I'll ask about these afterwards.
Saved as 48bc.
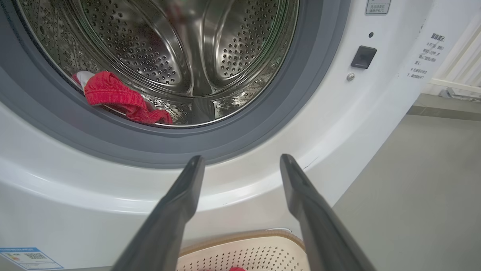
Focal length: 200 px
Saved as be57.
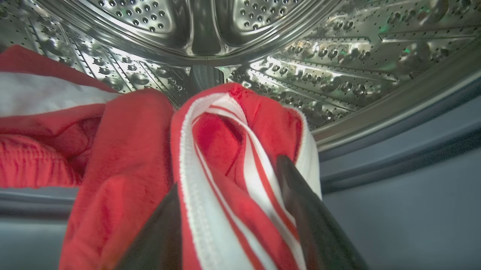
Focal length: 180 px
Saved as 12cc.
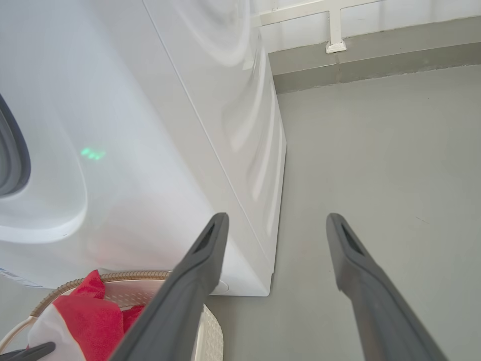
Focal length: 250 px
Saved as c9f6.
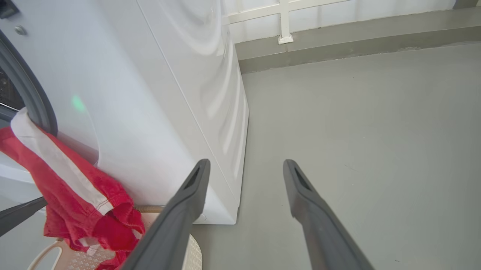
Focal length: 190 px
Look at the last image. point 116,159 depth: 0.25 metres
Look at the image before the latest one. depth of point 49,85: 0.17 metres
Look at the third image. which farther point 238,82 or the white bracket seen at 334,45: The white bracket seen at 334,45
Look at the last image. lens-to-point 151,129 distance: 0.20 metres
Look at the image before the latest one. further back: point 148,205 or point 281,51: Point 281,51
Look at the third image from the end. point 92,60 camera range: 0.28 metres
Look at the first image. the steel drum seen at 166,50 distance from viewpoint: 0.48 metres
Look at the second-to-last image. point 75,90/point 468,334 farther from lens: Point 468,334
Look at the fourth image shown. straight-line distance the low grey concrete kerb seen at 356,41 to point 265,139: 0.54 metres
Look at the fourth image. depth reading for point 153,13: 0.17 metres
